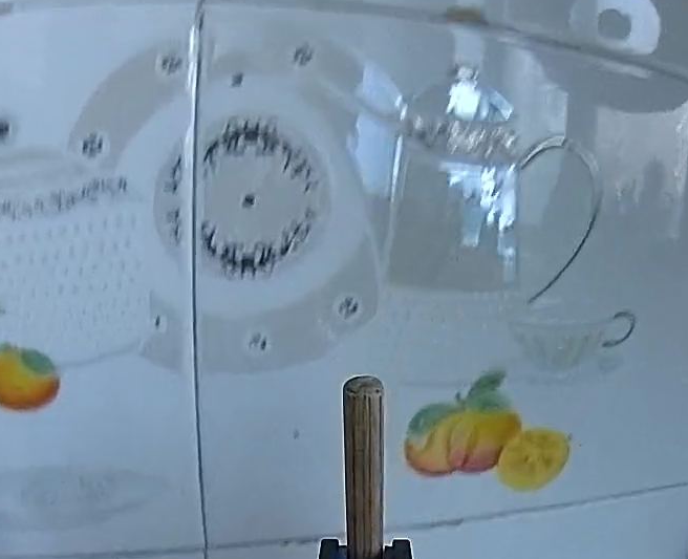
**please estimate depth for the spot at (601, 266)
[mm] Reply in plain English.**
Looks like 319 mm.

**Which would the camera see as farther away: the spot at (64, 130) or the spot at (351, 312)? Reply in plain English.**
The farther one is the spot at (351, 312).

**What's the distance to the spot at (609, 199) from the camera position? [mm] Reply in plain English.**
Estimated at 314 mm.

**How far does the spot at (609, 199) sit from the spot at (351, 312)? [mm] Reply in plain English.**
My estimate is 147 mm.

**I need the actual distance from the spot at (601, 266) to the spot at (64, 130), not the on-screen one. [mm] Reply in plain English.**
Roughly 264 mm in a straight line.

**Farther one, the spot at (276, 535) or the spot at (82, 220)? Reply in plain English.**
The spot at (276, 535), I'd say.

